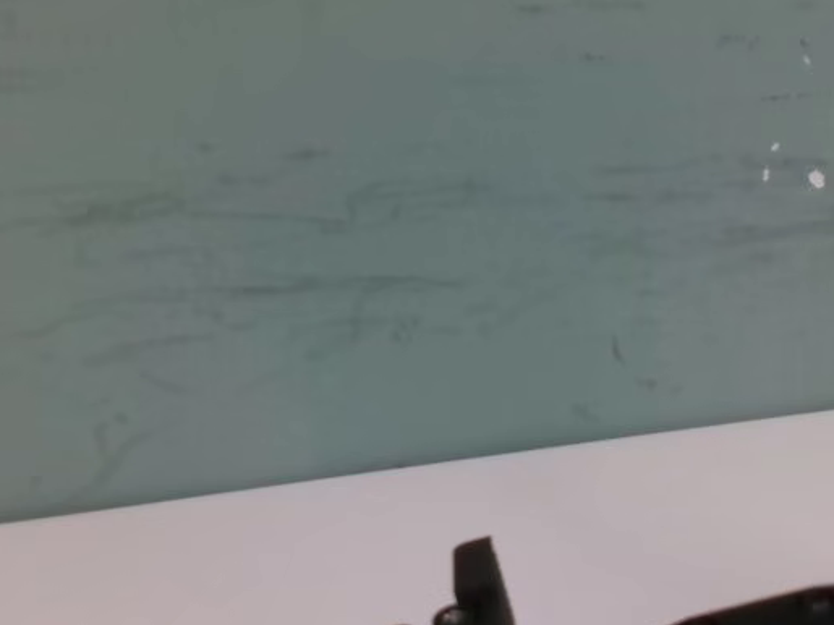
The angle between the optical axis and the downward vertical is 75°.
